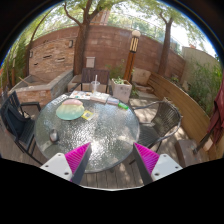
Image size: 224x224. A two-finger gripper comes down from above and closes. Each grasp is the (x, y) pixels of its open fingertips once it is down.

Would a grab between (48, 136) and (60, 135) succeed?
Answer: Yes

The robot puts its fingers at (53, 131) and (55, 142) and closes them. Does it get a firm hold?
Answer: No

